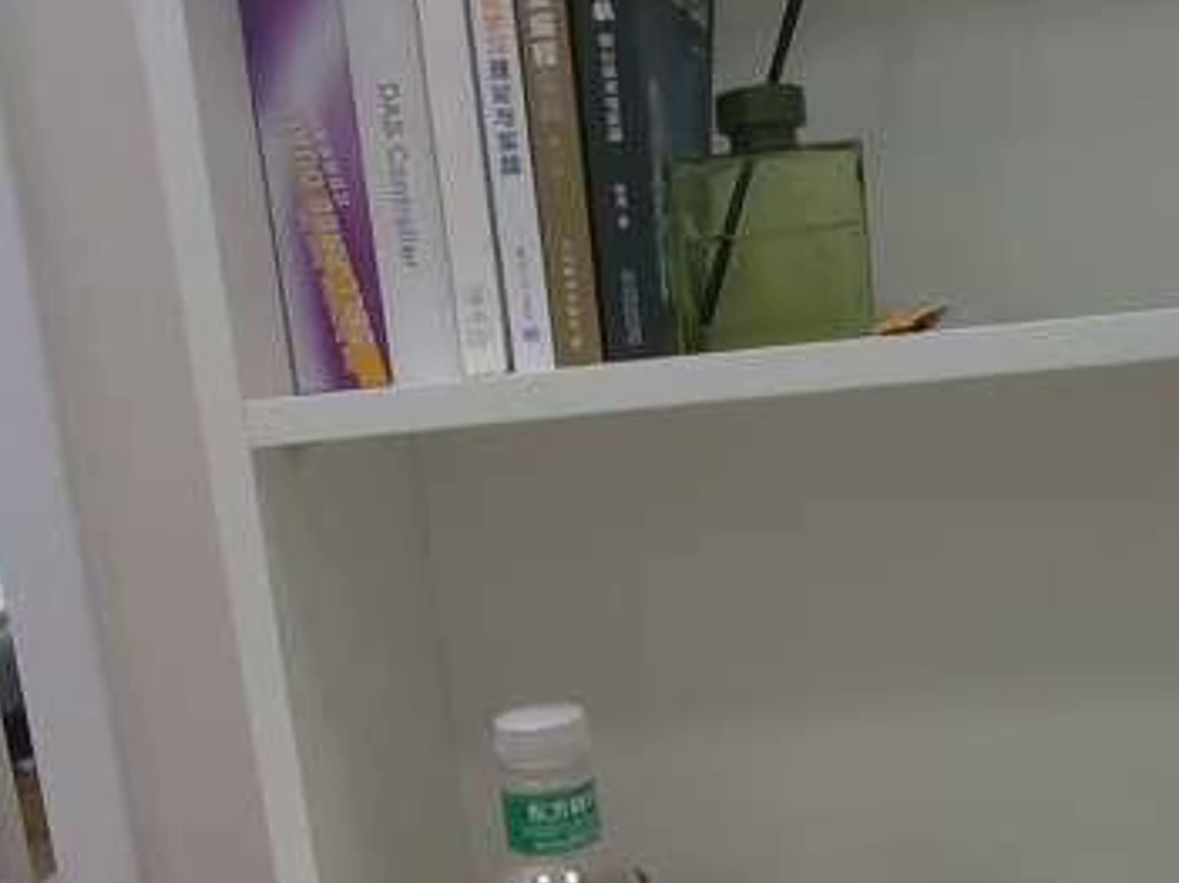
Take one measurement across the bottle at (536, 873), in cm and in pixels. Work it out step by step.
Physical span ≈ 4.0 cm
Edges: (503, 872), (597, 876)
Span in the image = sqrt((597 - 503)^2 + (876 - 872)^2) = 94 px
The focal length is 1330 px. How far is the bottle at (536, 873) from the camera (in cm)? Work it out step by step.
Depth = focal length * physical span / span in the image = 1330 * 4.0 / 94 = 56.6 cm
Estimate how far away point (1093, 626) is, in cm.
74.8
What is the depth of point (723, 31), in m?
0.700
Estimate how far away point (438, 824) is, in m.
0.741
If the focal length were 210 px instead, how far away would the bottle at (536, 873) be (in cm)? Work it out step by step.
Depth = focal length * physical span / span in the image = 210 * 4.0 / 94 = 8.9 cm
